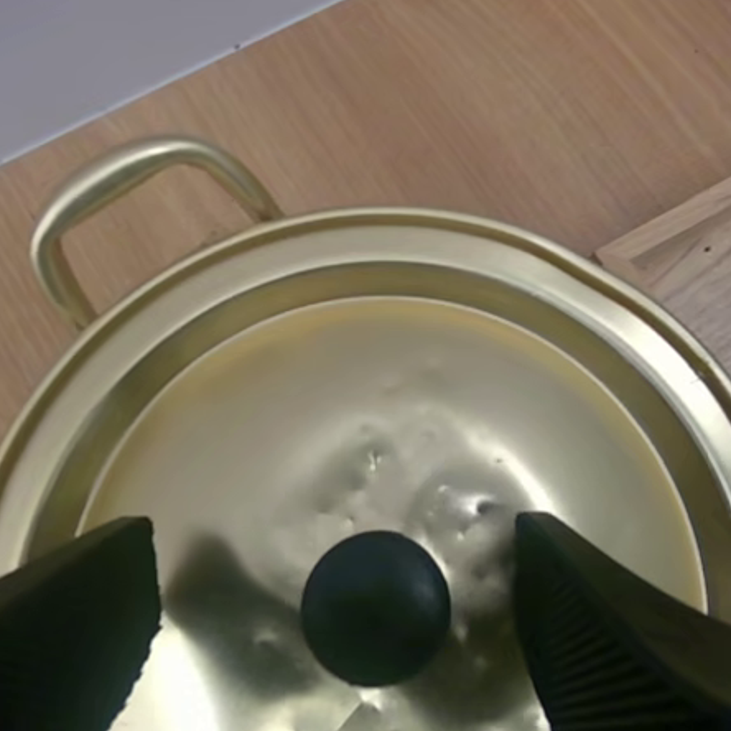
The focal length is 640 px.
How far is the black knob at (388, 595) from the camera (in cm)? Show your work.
True size ≈ 2.7 cm
Opposite edges: (321, 663), (429, 555)
Size in pixels = √((429 - 321)² + (663 - 555)²) = 153 px
Depth = focal length · true size / size in pixels = 640 · 2.7 / 153 = 11.3 cm
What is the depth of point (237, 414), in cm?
14.0
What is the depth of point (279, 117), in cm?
24.2
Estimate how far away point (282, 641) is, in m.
0.123
